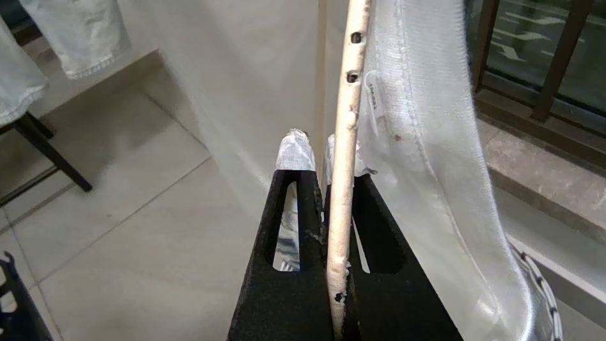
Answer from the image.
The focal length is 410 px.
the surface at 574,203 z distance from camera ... 26.9 inches
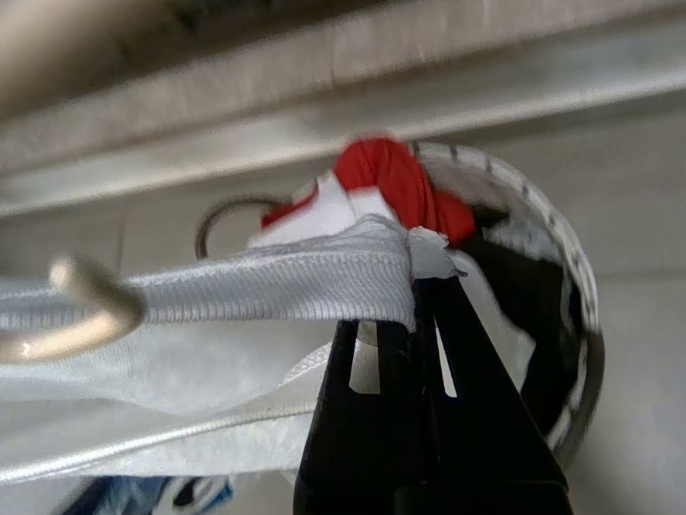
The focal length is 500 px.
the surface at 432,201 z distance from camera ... 19.9 inches
